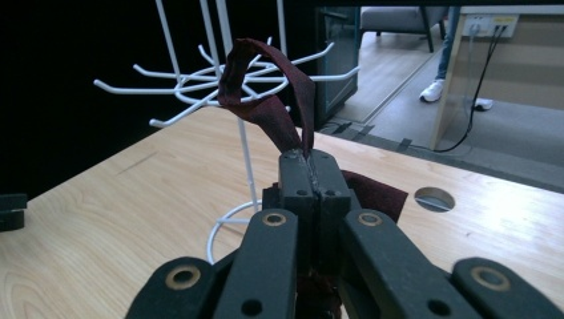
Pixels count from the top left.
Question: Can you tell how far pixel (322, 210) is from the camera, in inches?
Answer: 3.1 inches

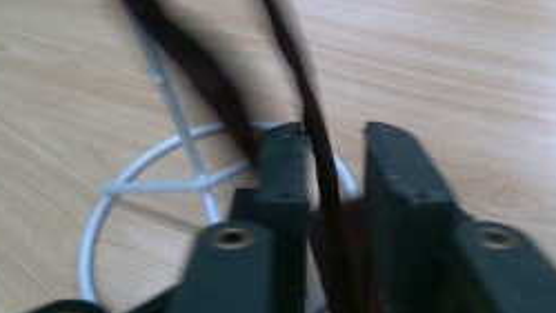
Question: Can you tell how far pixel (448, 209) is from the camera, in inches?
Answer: 2.9 inches

